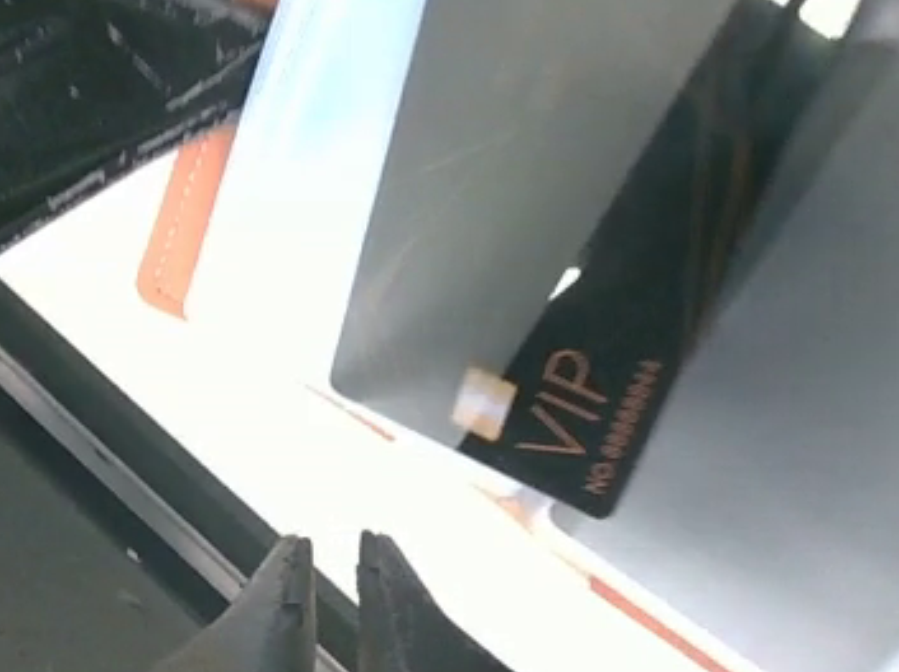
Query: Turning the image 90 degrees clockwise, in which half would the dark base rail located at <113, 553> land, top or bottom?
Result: Top
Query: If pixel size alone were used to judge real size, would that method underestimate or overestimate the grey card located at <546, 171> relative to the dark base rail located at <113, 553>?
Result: Overestimate
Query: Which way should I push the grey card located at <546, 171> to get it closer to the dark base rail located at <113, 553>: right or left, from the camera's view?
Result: Left
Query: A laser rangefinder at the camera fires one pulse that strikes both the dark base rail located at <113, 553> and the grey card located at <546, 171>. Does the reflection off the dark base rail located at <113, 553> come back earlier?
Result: No
